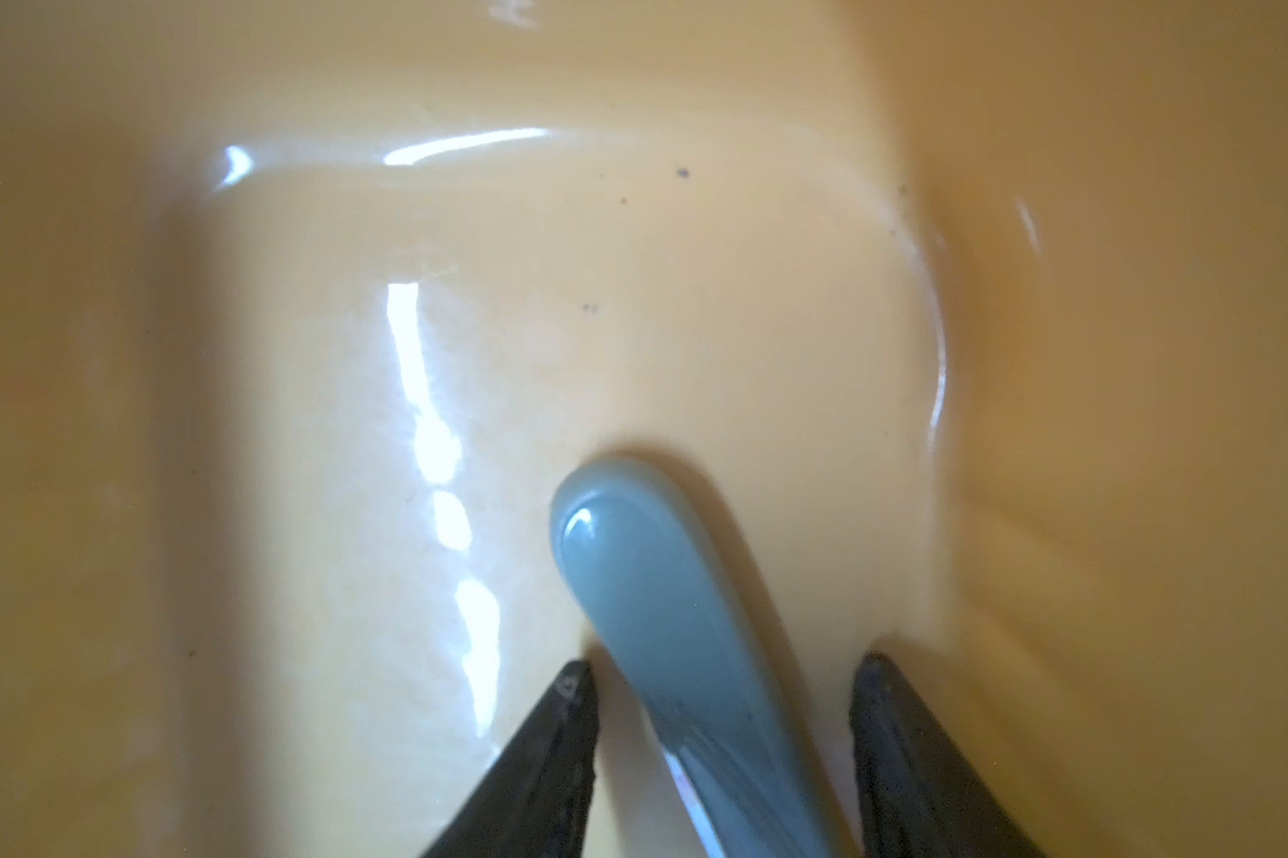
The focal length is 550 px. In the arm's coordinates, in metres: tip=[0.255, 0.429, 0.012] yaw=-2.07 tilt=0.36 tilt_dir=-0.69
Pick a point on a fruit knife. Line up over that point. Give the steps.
Fruit knife: pixel (673, 631)
Where the gripper would land: (715, 691)
Offset right in the picture ≈ -0.007 m
Offset up in the picture ≈ 0.012 m
Picture right, in the arm's axes = (cos(yaw), sin(yaw)) = (cos(-2.07), sin(-2.07)) = (-0.479, -0.878)
Picture up, in the arm's axes = (-sin(yaw), cos(yaw)) = (0.878, -0.479)
Move = offset right × picture right + offset up × picture up = -0.007 × (-0.479, -0.878) + 0.012 × (0.878, -0.479) = (0.014, 0.000) m
Goal = tip + move = (0.255, 0.429) + (0.014, 0.000) = (0.269, 0.429) m
Distance to move = √(0.014² + 0.000²) = 0.014 m
Lined up before moving (within 0.02 m)? 0.014 < 0.02, so yes
